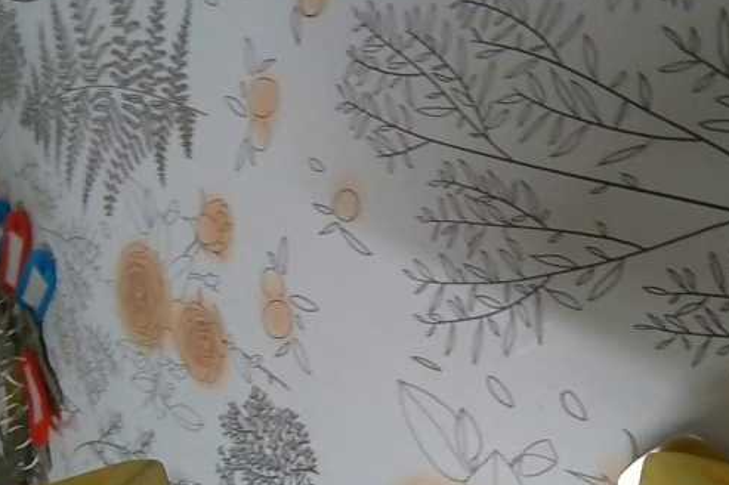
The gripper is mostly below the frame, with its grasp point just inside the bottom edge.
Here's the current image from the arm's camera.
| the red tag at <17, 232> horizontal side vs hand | left |
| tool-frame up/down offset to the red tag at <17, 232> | down 38 mm |
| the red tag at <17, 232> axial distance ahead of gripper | 202 mm |
